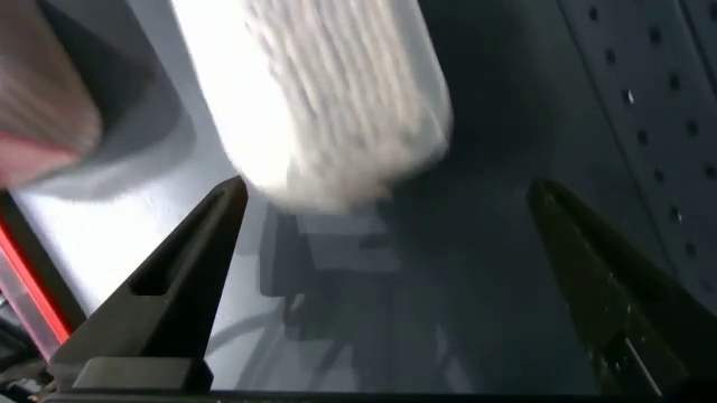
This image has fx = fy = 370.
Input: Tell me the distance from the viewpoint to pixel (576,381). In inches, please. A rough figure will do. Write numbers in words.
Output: Nine inches
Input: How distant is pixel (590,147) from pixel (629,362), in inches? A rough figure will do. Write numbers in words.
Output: Seven inches
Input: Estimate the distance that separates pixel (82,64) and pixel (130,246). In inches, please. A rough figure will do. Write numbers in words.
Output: Three inches
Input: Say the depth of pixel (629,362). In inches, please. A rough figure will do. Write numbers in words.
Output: Three inches
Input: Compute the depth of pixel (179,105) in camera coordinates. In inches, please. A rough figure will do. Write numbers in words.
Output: Seven inches
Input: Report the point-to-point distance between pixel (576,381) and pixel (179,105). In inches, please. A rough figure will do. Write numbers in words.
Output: Eleven inches
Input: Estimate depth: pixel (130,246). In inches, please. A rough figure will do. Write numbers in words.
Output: Six inches
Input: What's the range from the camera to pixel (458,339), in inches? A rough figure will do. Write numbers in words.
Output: Eight inches
